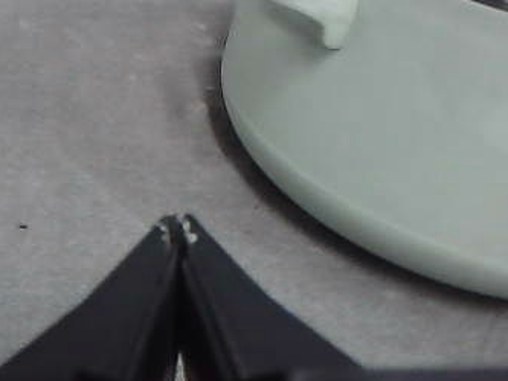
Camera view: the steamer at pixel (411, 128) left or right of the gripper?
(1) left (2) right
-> 2
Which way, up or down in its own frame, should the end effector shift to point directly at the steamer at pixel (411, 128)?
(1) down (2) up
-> 1
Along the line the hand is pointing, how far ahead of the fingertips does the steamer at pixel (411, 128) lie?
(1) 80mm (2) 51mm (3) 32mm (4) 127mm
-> 4
